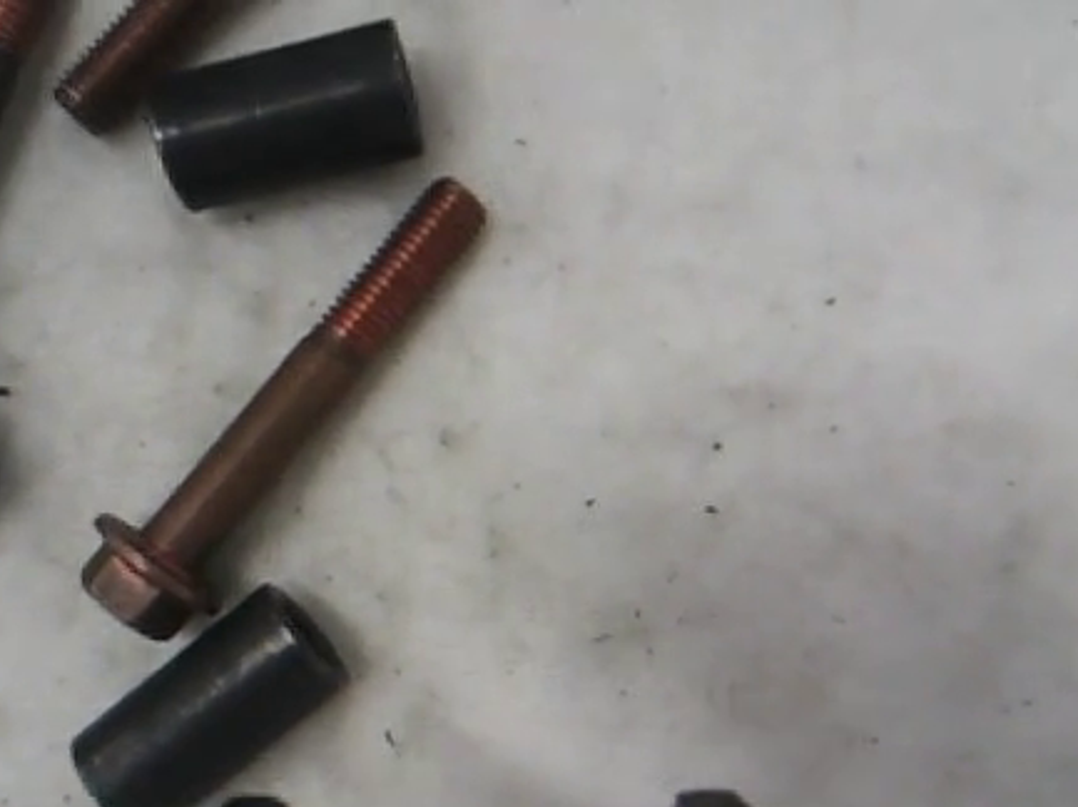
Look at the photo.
- How much jaw opening does the short black cylindrical sleeve require? Report lengths in cm. Reply in plain English.
- I'd say 1.7 cm.
- Please, the length of the short black cylindrical sleeve? Report lengths in cm. Reply in plain English.
- Best guess, 3.7 cm.
